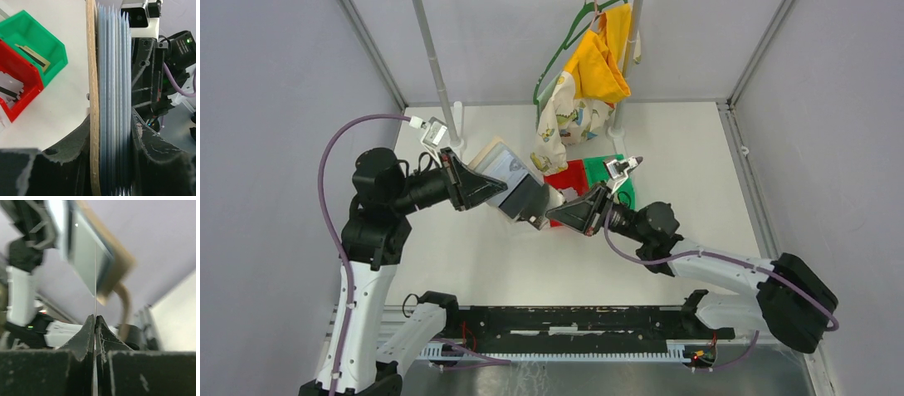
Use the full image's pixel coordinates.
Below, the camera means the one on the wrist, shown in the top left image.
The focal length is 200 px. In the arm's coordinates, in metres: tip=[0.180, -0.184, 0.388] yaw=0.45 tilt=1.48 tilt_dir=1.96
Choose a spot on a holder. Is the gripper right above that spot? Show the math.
Holder: pixel (90, 44)
Spot straight below the gripper: (13, 178)
Gap right in the image ≈ -0.047 m (measured in the arm's xy plane; from this camera angle, the point appears right of the landing spot)
Gap up in the image ≈ -0.001 m
Image right, in the arm's axes = (cos(yaw), sin(yaw)) = (cos(0.45), sin(0.45)) = (0.900, 0.435)
Image up, in the arm's axes = (-sin(yaw), cos(yaw)) = (-0.435, 0.900)
Move = gap right × image right + gap up × image up = -0.047 × (0.900, 0.435) + (-0.001) × (-0.435, 0.900) = (-0.042, -0.021) m
New position = tip + move = (0.180, -0.184) + (-0.042, -0.021) = (0.138, -0.205) m
Distance to move = √((-0.042)² + (-0.021)²) = 0.047 m
Lined up (within 0.02 m)? 0.047 ≥ 0.02, so no
